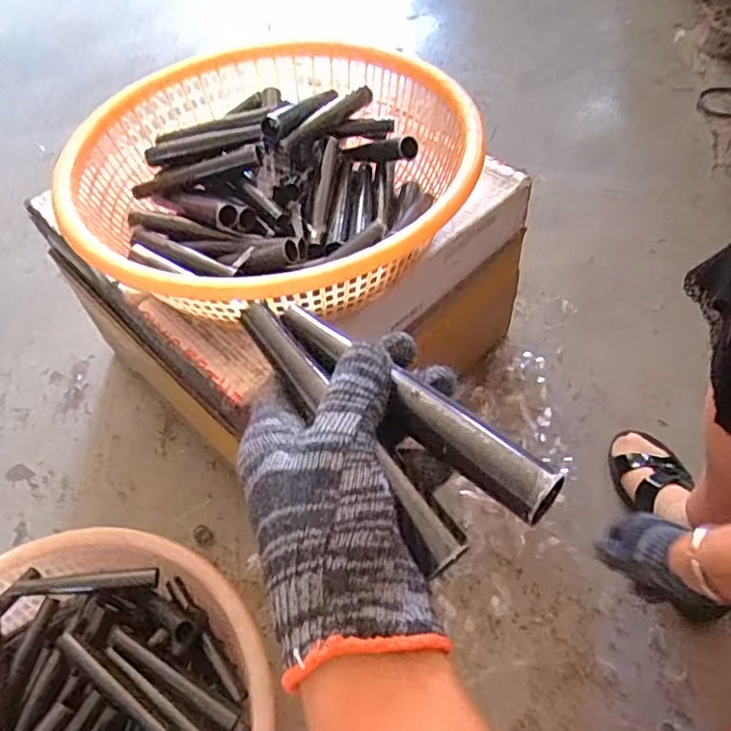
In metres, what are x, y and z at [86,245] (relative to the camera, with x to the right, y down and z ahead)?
(-0.232, -0.100, 0.498)

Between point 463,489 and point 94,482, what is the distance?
0.515 metres

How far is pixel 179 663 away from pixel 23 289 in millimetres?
757

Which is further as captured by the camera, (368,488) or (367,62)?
(367,62)

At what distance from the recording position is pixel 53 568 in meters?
0.662

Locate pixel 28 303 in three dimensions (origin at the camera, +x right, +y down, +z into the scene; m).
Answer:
(-0.583, -0.108, 1.037)

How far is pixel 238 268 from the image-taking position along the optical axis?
0.574 metres

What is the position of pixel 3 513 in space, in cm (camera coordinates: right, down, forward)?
(-49.6, 20.3, 82.2)

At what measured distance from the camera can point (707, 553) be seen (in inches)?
18.81

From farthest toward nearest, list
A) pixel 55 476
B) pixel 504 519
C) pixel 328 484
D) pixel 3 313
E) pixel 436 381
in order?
pixel 3 313 > pixel 55 476 > pixel 504 519 > pixel 436 381 > pixel 328 484

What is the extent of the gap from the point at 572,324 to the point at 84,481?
2.528 ft

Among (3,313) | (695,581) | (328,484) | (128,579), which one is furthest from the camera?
(3,313)

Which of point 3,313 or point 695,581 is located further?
point 3,313

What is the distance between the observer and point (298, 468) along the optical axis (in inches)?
8.75

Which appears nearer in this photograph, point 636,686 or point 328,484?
point 328,484

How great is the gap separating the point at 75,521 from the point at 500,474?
75.0 cm

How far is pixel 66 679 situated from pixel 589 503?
2.031 ft

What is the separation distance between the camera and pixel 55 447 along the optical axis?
87.4cm

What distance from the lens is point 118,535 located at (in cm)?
66.2

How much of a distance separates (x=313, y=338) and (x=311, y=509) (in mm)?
101

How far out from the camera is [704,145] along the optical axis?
1190 mm

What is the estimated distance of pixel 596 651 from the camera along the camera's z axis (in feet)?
2.243

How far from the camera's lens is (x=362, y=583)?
0.669ft
